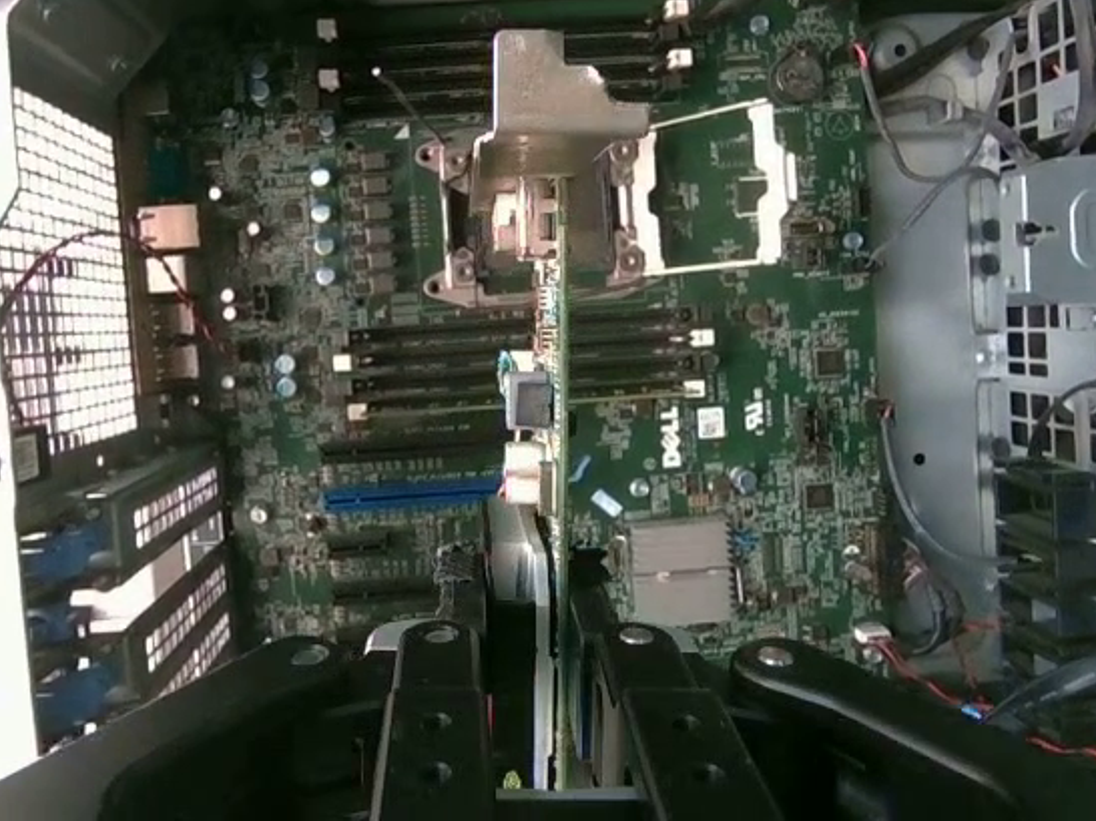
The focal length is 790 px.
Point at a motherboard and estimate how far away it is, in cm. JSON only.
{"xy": [374, 314], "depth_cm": 33.8}
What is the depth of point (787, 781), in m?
0.10
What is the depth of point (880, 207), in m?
0.35
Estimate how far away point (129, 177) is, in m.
0.31
